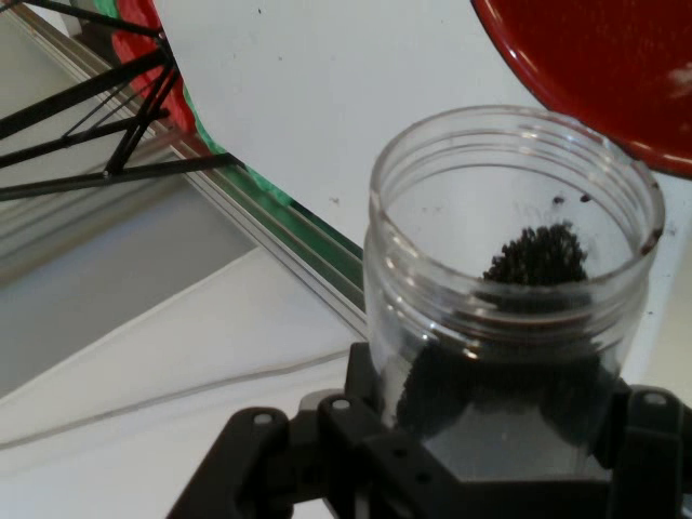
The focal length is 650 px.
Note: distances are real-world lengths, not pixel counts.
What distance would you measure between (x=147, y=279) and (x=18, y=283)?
19.7 cm

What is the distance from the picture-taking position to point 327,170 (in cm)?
53.8

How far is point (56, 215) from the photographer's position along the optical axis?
104.3cm

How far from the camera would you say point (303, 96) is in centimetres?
50.2

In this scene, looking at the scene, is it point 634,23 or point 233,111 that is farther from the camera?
point 233,111

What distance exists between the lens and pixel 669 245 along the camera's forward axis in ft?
0.919

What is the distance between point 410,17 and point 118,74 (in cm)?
58.8

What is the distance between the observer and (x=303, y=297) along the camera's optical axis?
829mm

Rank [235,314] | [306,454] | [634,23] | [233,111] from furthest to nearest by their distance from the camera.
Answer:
1. [235,314]
2. [233,111]
3. [634,23]
4. [306,454]

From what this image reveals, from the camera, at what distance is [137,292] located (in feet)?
2.944

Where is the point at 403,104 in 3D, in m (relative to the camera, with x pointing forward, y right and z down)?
(0.391, 0.034, -0.093)

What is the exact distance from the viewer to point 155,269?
0.927 metres

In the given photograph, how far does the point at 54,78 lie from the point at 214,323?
3.198 feet

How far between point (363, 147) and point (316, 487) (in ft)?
1.140

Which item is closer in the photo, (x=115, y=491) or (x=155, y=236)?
(x=115, y=491)

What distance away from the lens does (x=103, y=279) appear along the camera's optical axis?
928 millimetres

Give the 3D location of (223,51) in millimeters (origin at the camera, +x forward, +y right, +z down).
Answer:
(591, -111, -187)
